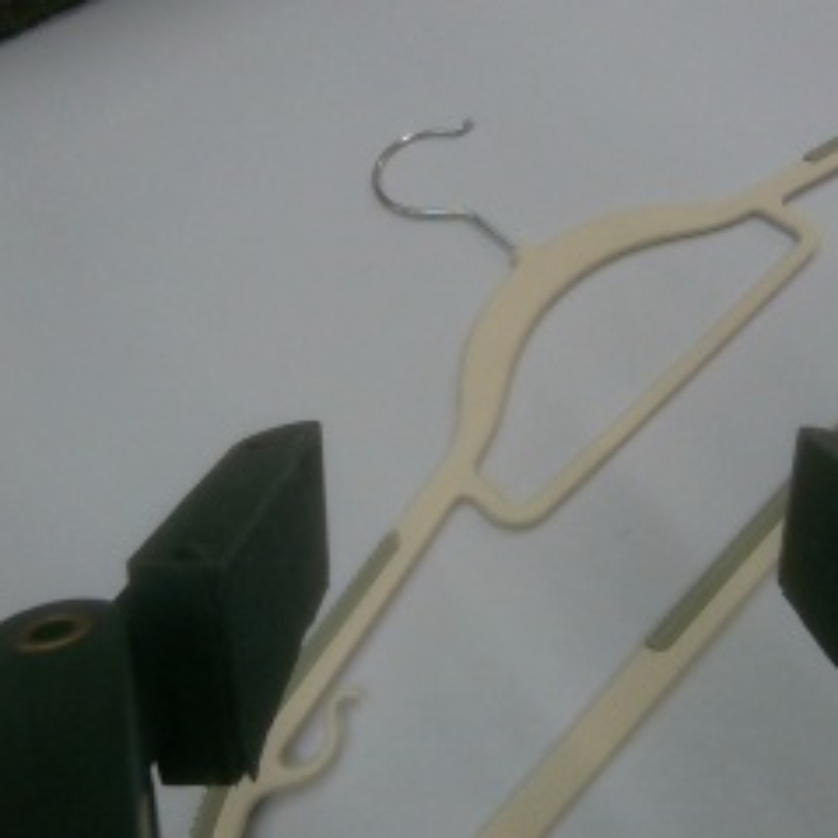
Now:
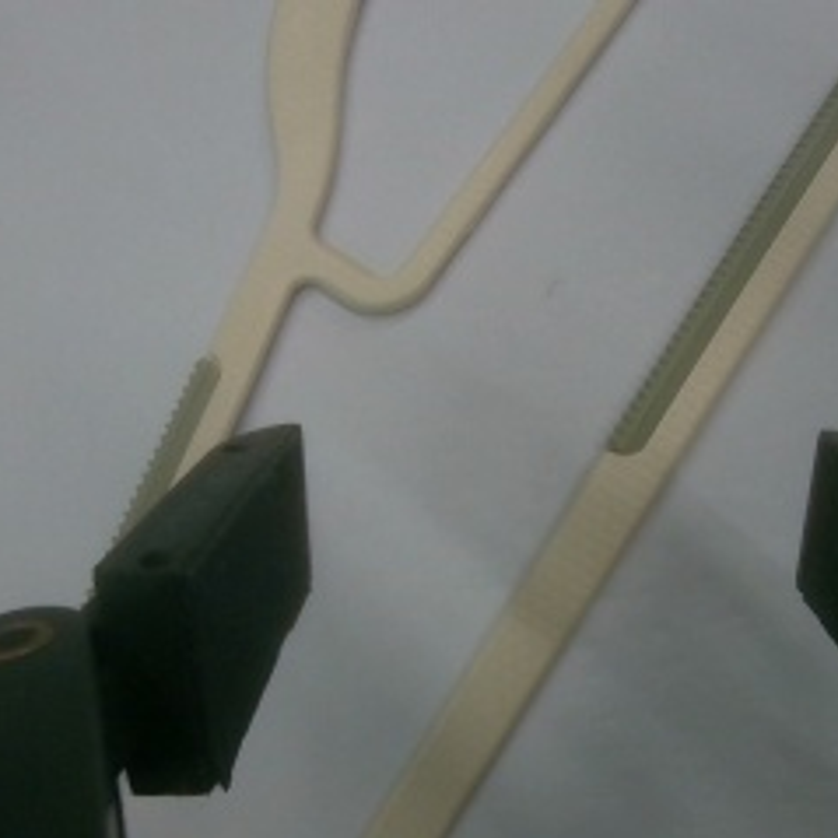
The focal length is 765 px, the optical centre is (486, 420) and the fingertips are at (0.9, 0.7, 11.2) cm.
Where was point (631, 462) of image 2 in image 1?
[660, 657]
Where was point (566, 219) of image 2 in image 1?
[641, 491]
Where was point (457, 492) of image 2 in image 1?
[538, 658]
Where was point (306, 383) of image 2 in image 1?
[453, 567]
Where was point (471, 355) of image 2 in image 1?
[564, 568]
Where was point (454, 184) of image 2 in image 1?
[572, 455]
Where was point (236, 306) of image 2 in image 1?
[416, 505]
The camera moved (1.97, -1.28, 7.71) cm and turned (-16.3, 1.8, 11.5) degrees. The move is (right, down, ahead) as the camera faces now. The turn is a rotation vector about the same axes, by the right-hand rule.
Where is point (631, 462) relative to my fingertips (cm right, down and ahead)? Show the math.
Match in image 1: (660, 657)
Lens distortion: small
Without the rotation = (660, 657) rotated by (16.3, -1.8, -11.5) degrees = (649, 398)
Parallax in y = 398 − 462 = -64 px
Pixels from centre = 398 − 420 = -22 px
Depth = (focal length × move down − pixels from centre × move ahead) / parallax = (765 × (-1.28) − (-22) × 7.71) / (-64) = (-979.2 − (-169.62)) / (-64) = -809.58 / (-64) = 12.6 cm
Right of the camera = (x − centre x) × depth / focal length = (631 − 486) × 12.6 / 765 = 2.4 cm
Down from the camera = (y − centre y) × depth / focal length = (462 − 420) × 12.6 / 765 = 0.7 cm
Offset = (right, down, depth) − fingertips = (2.4, 0.7, 12.6) − (0.9, 0.7, 11.2) = (1.5, 0.0, 1.4) cm
Between the fingers? maybe
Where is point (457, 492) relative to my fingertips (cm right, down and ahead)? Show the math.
Match in image 1: (538, 658)
Lens distortion: small
Without the rotation = (538, 658) rotated by (16.3, -1.8, -11.5) degrees = (535, 422)
Parallax in x = 535 − 457 = 78 px
Pixels from centre = 535 − 486 = 49 px
Depth = (focal length × move right − pixels from centre × move ahead) / parallax = (765 × 1.97 − 49 × 7.71) / 78 = (1507.05 − 377.79) / 78 = 1129.26 / 78 = 14.5 cm
Right of the camera = (x − centre x) × depth / focal length = (457 − 486) × 14.5 / 765 = -0.5 cm
Down from the camera = (y − centre y) × depth / focal length = (492 − 420) × 14.5 / 765 = 1.4 cm
Offset = (right, down, depth) − fingertips = (-0.5, 1.4, 14.5) − (0.9, 0.7, 11.2) = (-1.4, 0.7, 3.3) cm
Between the fingers? no
